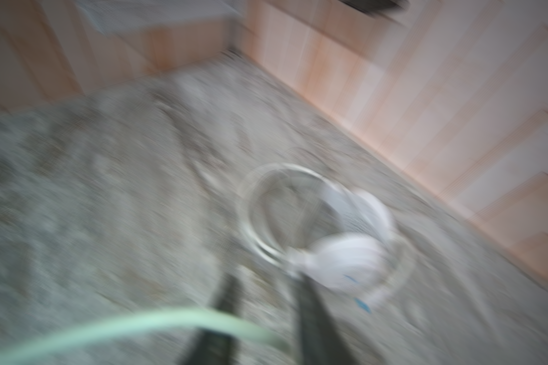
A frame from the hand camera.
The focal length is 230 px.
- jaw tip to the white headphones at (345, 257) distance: 211 mm
